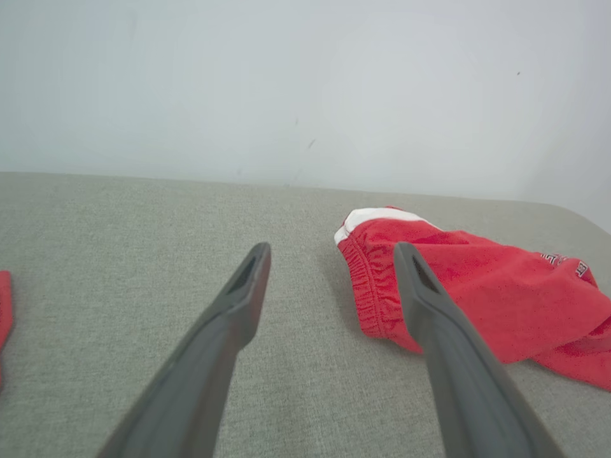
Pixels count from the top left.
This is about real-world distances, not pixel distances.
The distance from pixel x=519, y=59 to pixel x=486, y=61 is 76 millimeters.
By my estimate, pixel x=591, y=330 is 197 millimeters from the camera.
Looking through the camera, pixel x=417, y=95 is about 538 millimeters away.
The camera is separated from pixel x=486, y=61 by 529 millimeters.
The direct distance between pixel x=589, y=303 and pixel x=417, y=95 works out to 449 millimeters.
